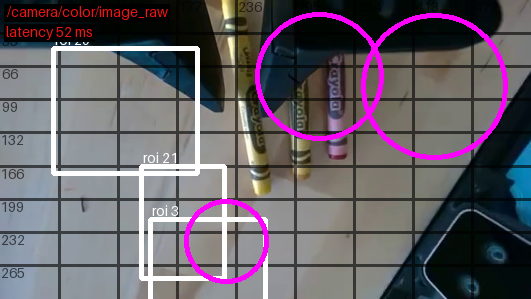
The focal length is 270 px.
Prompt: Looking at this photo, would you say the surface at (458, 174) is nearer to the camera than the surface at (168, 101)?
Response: No

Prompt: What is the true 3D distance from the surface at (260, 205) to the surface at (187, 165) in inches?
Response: About 1.6 inches

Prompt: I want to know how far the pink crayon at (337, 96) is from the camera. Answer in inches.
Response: About 4.5 inches

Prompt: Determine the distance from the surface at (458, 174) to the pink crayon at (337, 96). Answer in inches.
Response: About 3.1 inches

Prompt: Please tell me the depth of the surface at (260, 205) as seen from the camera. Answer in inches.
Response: About 5.2 inches

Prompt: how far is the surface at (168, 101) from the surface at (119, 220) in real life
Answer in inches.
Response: About 2.5 inches

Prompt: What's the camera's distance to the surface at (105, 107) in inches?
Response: About 4.5 inches

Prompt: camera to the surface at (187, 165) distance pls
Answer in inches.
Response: About 4.9 inches

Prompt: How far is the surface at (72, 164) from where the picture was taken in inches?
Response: About 4.7 inches

